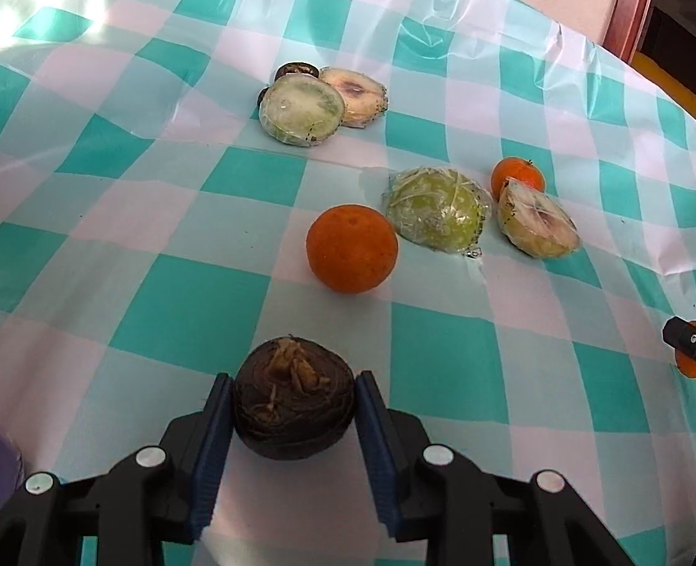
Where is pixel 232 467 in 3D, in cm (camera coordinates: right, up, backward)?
(-3.7, -6.2, -11.4)

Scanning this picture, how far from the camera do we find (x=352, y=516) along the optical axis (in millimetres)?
112

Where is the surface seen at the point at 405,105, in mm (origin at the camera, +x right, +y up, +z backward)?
(59, 168, -336)

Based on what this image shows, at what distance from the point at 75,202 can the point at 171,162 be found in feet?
0.228

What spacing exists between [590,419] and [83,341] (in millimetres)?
240

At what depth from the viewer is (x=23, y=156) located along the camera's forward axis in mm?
184

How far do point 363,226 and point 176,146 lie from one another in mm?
166

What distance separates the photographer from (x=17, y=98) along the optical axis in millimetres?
158

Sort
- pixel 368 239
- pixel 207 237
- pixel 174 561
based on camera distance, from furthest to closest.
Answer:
pixel 207 237
pixel 368 239
pixel 174 561

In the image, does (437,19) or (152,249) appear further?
(437,19)

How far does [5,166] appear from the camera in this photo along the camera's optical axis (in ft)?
0.581

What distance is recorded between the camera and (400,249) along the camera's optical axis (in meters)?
0.212

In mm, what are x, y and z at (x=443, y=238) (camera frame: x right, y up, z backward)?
(53, 25, -208)

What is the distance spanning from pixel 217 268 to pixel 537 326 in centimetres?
17.1

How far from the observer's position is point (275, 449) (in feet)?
0.329

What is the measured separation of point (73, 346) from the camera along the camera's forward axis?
12.5 centimetres

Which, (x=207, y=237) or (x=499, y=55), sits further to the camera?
(x=499, y=55)

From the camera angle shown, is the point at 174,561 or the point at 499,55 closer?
the point at 174,561

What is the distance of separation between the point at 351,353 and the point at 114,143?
224mm

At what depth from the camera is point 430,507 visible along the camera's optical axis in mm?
66

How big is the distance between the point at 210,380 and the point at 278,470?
43 mm

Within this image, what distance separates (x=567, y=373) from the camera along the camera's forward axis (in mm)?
177

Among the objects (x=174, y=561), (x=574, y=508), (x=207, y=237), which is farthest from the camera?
(x=207, y=237)
